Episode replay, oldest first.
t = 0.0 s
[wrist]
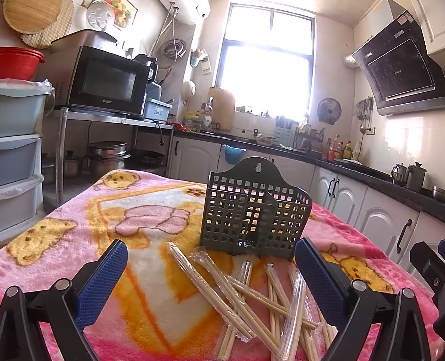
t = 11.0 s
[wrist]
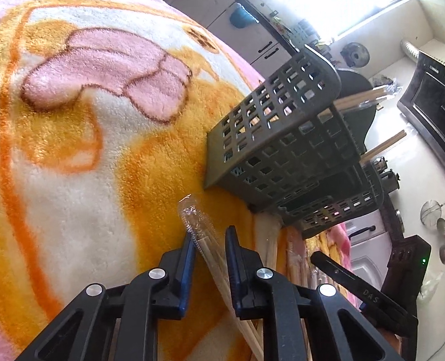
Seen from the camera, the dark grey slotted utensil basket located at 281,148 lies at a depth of one hundred twenty-eight millimetres.
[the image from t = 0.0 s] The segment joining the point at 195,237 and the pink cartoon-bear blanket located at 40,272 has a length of two hundred seventy-three millimetres.
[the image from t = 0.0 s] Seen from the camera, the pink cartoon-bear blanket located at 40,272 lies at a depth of one hundred sixty-four millimetres.
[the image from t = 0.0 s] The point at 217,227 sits three hundred twenty-five millimetres from the camera.
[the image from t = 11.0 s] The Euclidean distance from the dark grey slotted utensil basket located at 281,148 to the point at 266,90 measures fifty-two millimetres.
